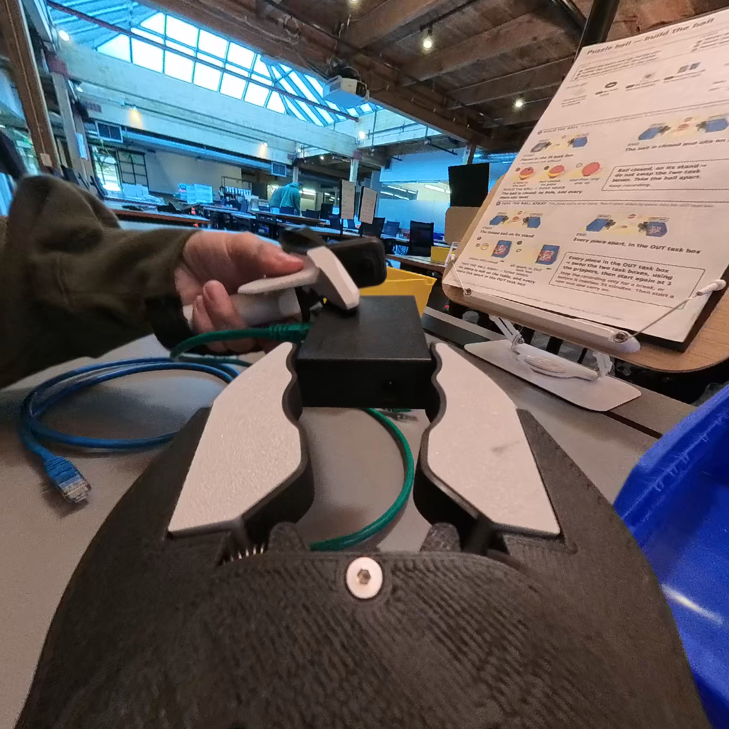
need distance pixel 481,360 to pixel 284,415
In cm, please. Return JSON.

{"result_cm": 46.7}

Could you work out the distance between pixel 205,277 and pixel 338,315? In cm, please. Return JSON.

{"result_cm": 13.3}

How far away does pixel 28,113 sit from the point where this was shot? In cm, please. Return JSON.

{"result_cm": 342.3}

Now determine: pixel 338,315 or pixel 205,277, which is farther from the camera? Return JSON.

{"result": "pixel 205,277"}

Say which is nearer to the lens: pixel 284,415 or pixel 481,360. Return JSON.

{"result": "pixel 284,415"}

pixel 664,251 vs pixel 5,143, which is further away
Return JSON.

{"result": "pixel 5,143"}

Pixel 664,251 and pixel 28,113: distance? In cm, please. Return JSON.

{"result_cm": 578.3}

